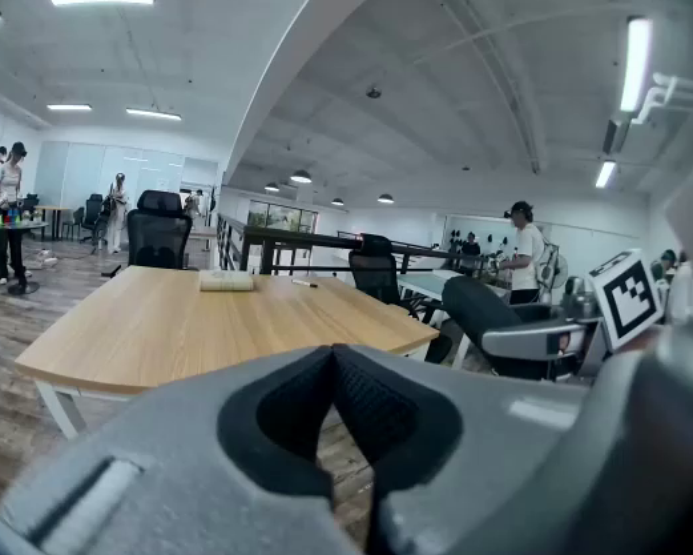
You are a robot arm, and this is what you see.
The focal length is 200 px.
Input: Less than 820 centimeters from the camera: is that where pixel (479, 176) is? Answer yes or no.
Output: Yes.
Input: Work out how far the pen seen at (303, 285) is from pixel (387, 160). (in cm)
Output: 590 centimeters.
